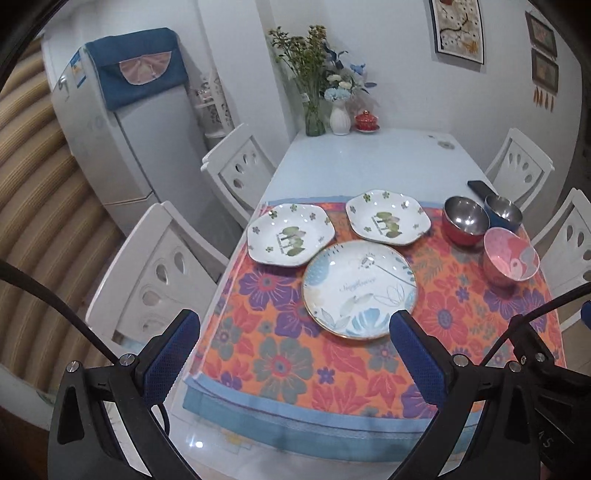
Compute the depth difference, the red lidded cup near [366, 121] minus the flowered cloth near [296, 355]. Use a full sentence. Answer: The range offset of the red lidded cup near [366, 121] beyond the flowered cloth near [296, 355] is 51 centimetres.
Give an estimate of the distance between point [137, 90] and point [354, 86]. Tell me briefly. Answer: The distance from point [137, 90] to point [354, 86] is 93 centimetres.
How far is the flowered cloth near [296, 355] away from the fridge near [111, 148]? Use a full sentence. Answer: As the crow flies, the flowered cloth near [296, 355] to the fridge near [111, 148] is 101 centimetres.
